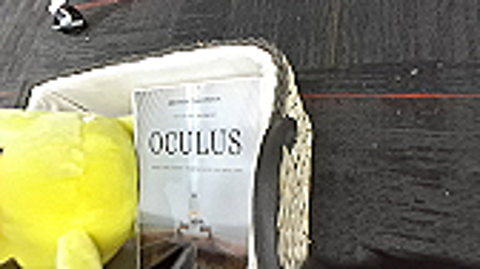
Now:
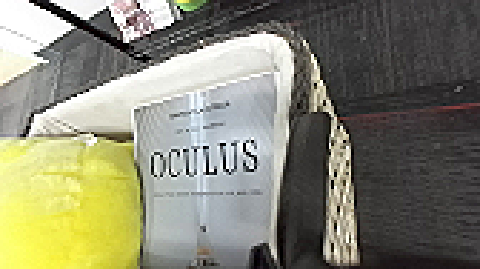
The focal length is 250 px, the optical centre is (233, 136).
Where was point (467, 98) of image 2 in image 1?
[422, 86]
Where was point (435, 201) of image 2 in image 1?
[359, 226]
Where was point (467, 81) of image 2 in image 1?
[425, 63]
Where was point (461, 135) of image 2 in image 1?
[408, 135]
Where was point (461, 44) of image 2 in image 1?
[425, 16]
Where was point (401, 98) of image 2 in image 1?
[340, 76]
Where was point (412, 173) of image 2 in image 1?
[336, 180]
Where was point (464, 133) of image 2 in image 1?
[412, 131]
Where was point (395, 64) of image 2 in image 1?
[341, 32]
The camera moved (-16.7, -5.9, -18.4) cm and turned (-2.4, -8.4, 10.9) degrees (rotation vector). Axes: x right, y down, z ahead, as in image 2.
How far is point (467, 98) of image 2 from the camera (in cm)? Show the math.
Same point in image 1: (422, 86)
Lens distortion: small
Corrected for the turn = (422, 86) rotated by (2.4, 8.4, -10.9) degrees = (474, 23)
Parallax in y = 23 - 98 = -75 px
Pixels from centre = 23 - 136 = -113 px
Depth = (focal length × move down - pixels from centre × move ahead) / parallax = (250 × (-5.9) - (-113) × (-18.4)) / (-75) = (-1475 - 2079.2) / (-75) = -3554.2 / (-75) = 47.4 cm
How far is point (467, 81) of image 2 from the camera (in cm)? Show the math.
Same point in image 1: (425, 63)
Lens distortion: small
Corrected for the turn = (425, 63) rotated by (2.4, 8.4, -10.9) degrees = (473, -4)
Parallax in y = -4 - 81 = -85 px
Pixels from centre = -4 - 136 = -140 px
Depth = (focal length × move down - pixels from centre × move ahead) / parallax = (250 × (-5.9) - (-140) × (-18.4)) / (-85) = (-1475 - 2576) / (-85) = -4051 / (-85) = 47.7 cm
